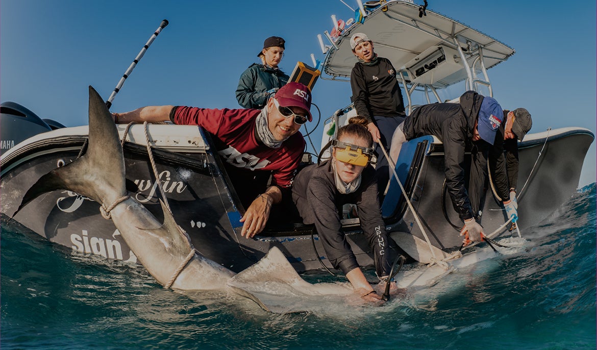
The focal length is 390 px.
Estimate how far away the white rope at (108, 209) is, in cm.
297.3
